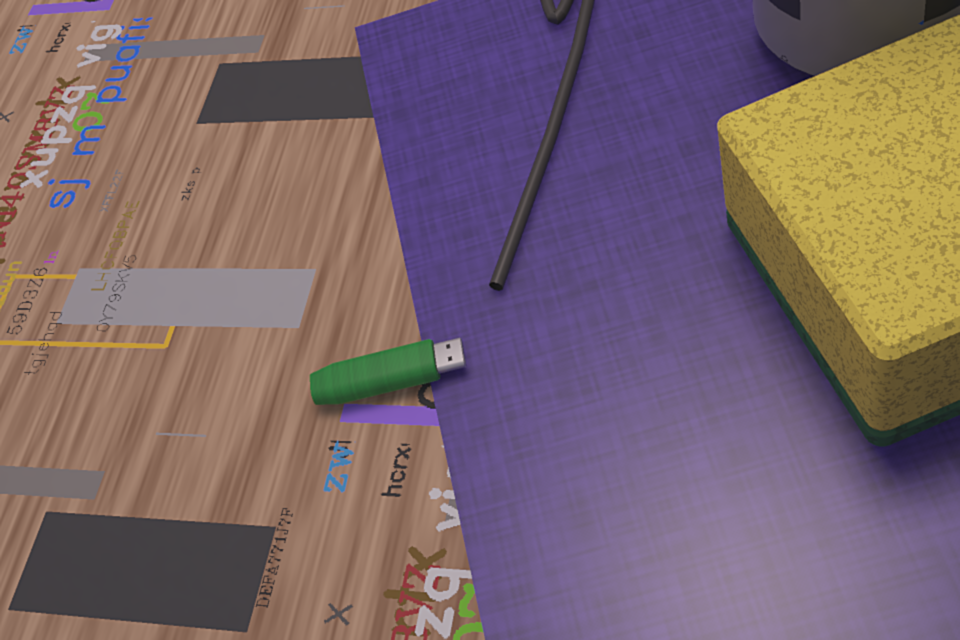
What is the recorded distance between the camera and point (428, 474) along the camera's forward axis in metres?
0.282

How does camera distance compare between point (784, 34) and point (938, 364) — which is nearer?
point (938, 364)

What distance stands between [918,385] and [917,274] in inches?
0.88

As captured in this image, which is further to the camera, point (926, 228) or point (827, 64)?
point (827, 64)

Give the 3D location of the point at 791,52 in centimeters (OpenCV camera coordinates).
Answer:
(8.0, -6.9, 31.4)

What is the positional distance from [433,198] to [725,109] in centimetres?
8.1

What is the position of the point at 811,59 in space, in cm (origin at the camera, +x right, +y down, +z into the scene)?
(8.4, -6.6, 31.1)

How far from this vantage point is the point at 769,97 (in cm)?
27.2

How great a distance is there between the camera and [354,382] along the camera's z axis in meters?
0.293

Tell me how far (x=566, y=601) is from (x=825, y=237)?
0.303 feet

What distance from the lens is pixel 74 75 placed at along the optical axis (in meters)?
0.396

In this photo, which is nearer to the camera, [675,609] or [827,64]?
[675,609]

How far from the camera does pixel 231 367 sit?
1.028ft

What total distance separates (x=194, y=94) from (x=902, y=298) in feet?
0.755

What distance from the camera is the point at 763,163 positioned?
26.2 cm

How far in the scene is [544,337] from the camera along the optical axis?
0.295m

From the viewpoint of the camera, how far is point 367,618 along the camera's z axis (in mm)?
266
